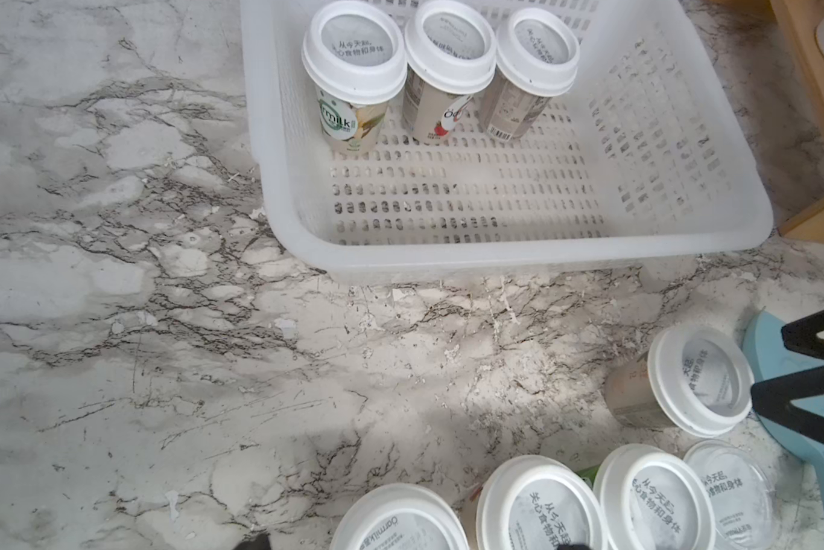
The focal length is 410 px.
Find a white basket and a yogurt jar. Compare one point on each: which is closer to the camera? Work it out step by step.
White basket: at (628, 180), depth ≈ 35.7 cm
Yogurt jar: at (351, 46), depth ≈ 27.7 cm
Comparison: 27.7 < 35.7
Closer: yogurt jar
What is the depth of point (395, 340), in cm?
30.7
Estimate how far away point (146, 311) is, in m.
0.27
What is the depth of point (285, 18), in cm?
27.7
